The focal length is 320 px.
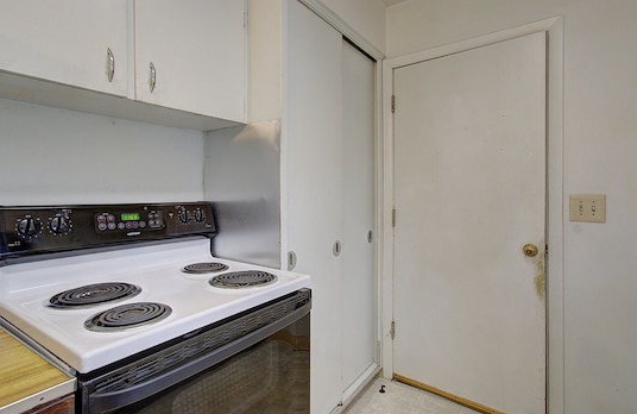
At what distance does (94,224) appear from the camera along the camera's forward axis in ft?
3.72

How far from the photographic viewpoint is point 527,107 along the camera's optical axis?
1655mm

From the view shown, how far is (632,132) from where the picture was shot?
145 centimetres

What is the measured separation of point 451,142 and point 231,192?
4.28 ft

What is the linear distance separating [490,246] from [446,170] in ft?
1.62

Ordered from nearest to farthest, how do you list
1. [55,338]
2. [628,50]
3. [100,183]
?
[55,338], [100,183], [628,50]

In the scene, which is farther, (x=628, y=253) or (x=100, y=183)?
(x=628, y=253)

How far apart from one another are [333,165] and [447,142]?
753 millimetres

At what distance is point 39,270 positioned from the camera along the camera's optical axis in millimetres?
1018

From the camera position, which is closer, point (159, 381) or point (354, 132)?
point (159, 381)

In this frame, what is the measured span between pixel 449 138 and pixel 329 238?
96 centimetres

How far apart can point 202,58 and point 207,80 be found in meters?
0.08

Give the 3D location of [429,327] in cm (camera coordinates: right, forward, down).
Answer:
(69, 201, 74)

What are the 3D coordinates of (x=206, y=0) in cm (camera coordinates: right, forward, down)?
(-44, 120, -81)

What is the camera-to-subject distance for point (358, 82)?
1.97 m

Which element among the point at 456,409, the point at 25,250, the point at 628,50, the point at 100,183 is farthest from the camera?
the point at 456,409

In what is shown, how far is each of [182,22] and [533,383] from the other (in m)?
2.34

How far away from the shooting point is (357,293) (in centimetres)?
198

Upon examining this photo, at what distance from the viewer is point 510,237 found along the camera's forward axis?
68.2 inches

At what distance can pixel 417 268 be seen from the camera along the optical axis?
204 centimetres

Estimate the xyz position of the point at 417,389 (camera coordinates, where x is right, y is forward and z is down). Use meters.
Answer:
(0.62, 2.06, 1.14)

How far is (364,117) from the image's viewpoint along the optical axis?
2.03 meters

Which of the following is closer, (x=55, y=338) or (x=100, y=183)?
(x=55, y=338)
